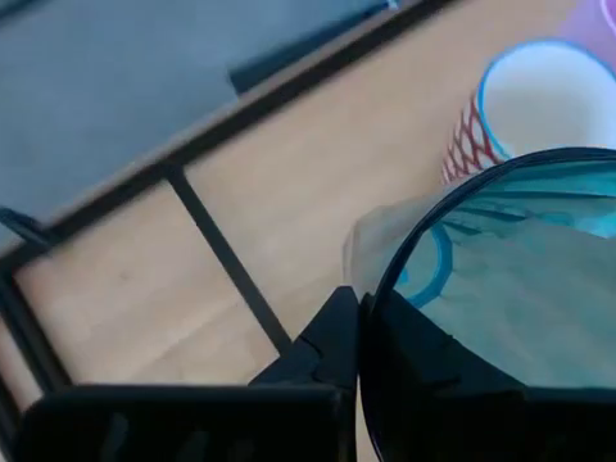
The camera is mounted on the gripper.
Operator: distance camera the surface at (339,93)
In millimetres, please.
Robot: Around 343 mm.
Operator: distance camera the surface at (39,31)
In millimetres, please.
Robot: Around 1511 mm.
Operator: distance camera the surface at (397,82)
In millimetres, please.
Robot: Around 345 mm.
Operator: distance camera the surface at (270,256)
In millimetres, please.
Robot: Around 312 mm.
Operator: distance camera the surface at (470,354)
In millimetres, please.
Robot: Around 67 mm.
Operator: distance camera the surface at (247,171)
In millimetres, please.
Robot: Around 326 mm.
